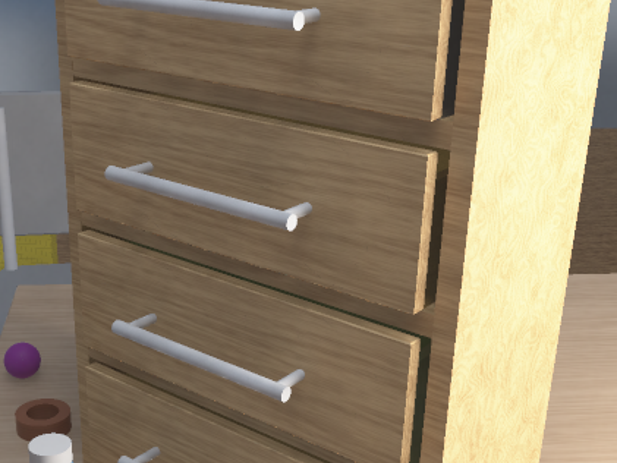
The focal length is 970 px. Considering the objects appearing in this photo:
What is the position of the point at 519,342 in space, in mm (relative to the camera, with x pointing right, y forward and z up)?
(151, 702, -80)

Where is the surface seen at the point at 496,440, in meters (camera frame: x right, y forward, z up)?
(0.138, 0.712, -0.153)

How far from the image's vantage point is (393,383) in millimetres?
633

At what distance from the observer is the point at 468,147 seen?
22.52 inches

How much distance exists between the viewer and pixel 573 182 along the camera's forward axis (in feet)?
2.341

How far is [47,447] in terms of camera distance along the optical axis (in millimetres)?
667

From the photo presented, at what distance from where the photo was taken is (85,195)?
2.526ft

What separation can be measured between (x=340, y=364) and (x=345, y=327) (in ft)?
0.092

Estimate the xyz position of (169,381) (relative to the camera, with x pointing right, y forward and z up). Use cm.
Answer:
(-11.2, 76.8, -12.0)

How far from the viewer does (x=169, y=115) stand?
692 millimetres

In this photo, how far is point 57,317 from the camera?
120.4 centimetres

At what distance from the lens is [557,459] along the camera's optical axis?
944 millimetres

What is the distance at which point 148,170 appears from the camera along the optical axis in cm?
71.3
